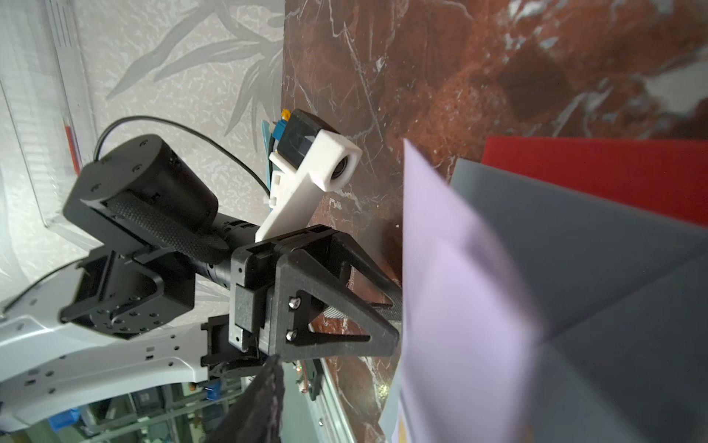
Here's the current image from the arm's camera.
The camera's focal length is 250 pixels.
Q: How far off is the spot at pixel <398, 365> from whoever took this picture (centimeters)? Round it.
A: 20 cm
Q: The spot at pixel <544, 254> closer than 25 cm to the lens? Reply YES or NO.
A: YES
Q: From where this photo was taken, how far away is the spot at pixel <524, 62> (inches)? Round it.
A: 4 in
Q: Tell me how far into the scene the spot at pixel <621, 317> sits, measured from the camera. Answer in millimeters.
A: 83 mm
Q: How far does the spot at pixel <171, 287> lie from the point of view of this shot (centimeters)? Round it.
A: 20 cm
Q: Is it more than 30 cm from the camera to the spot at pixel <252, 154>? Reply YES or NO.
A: YES
